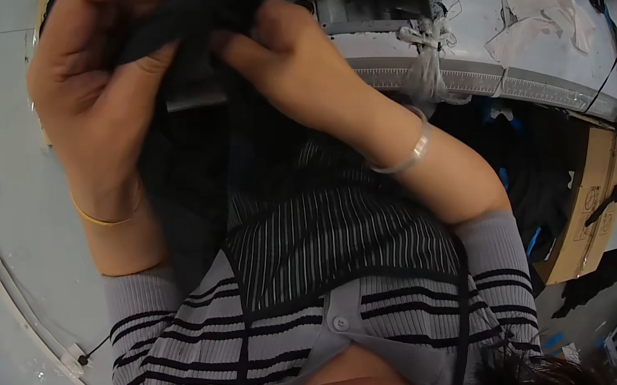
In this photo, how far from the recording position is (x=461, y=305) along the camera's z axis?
0.165 metres

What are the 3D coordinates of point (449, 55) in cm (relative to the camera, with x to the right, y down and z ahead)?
(15.0, -13.8, 21.0)

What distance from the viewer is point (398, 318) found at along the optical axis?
0.163 metres

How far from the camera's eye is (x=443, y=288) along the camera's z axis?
181 mm

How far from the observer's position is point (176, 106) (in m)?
0.296

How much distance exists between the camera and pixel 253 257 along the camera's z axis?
22.6 centimetres

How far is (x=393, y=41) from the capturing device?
0.220 metres

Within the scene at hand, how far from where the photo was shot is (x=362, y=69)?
24.5 cm

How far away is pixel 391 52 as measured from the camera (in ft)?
0.737

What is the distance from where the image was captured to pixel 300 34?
0.446ft

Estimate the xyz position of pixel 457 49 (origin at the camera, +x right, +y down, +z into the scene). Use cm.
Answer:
(16.1, -14.5, 20.6)
